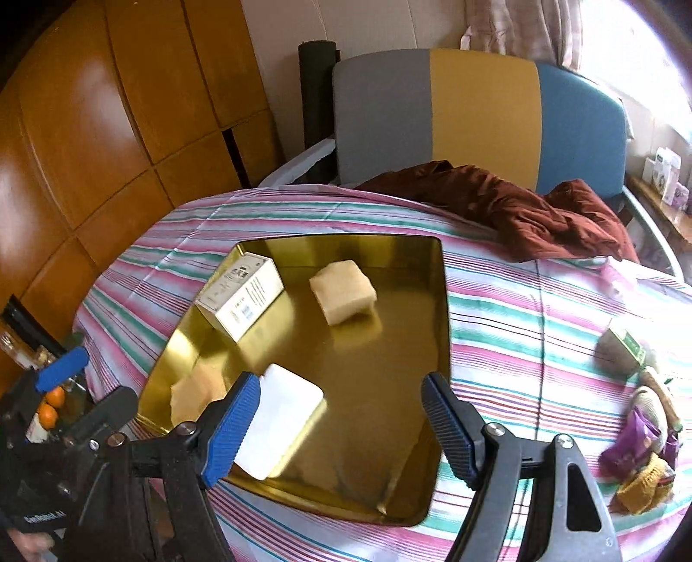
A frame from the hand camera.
**Question:** What depth does the camera see the spot at 377,178 at? Tell me briefly.
**Answer:** Roughly 70.3 cm.

**Question:** Distance of the spot at 272,268 from the lens? Tell me briefly.
**Answer:** 31.9 cm.

**Question:** Range to the spot at 548,413? Tell me briefly.
**Answer:** Its depth is about 17.6 cm.

**Question:** Which one is more distant from the lens: the spot at 358,333 or the spot at 483,192? Tell me briefly.
**Answer:** The spot at 483,192 is deeper.

**Question:** In three-dimensional space, how far apart are the spot at 483,192 and the spot at 548,413? Tell me briefly.
**Answer:** 32.1 cm or so.

